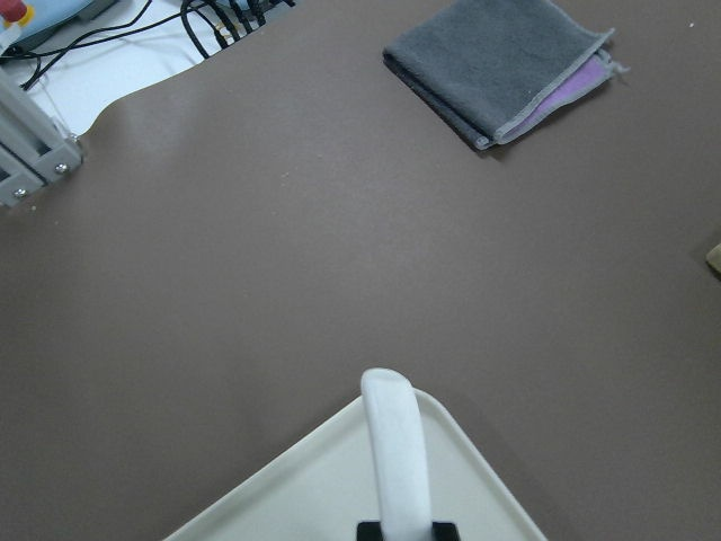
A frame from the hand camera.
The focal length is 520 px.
<question>What's the camera's distance to the spot at 190,311?</question>
<answer>Roughly 332 mm</answer>
<question>Need depth of the spot at 637,393 from the camera.</question>
<answer>Roughly 283 mm</answer>
<question>What depth would a depth sensor at the camera report for the spot at 588,372?</question>
<answer>Roughly 290 mm</answer>
<question>So how far is the spot at 444,479 from the spot at 190,311?</question>
<answer>Roughly 183 mm</answer>
<question>the depth at the spot at 444,479?</question>
<answer>Roughly 275 mm</answer>
<question>How much is the distance from the spot at 637,393 to the spot at 362,241?</question>
<answer>Roughly 181 mm</answer>
